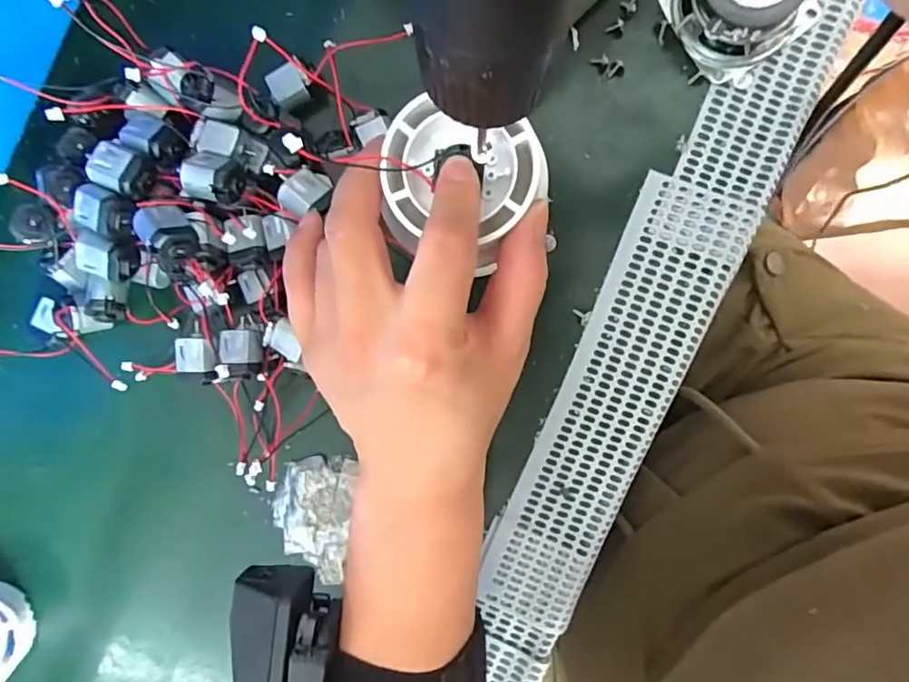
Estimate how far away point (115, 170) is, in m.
0.235
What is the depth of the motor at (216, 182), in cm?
24.4
